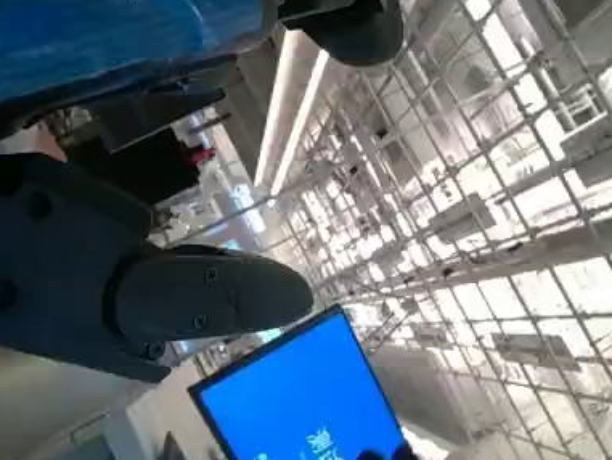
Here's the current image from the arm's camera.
Of point x=310, y=454 and point x=371, y=308, which has the smaller depth? -> Point x=310, y=454.
Of point x=297, y=225 and point x=265, y=372, which has the smaller depth? -> Point x=265, y=372.
Of point x=124, y=433 and point x=312, y=258, which has the smaller depth? -> Point x=124, y=433.
Distance of point x=323, y=137 from the lens? Answer in centimetres. Round it. Write numbers in words. -> Six hundred twenty-eight centimetres.
I want to know how far point x=265, y=372 is from point x=310, y=454. Answer in centimetres. Round it. Write numbers in words. -> Seventeen centimetres.
